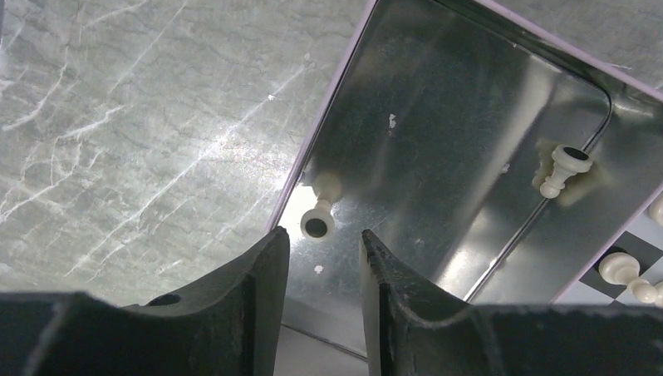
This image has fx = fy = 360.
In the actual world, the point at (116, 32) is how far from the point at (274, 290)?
13.9 cm
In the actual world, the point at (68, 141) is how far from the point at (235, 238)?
10.0 cm
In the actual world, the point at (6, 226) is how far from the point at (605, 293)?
33.2 cm
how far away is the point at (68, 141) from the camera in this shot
18.8 cm
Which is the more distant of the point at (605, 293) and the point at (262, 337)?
the point at (605, 293)
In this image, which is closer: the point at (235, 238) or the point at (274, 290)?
the point at (274, 290)
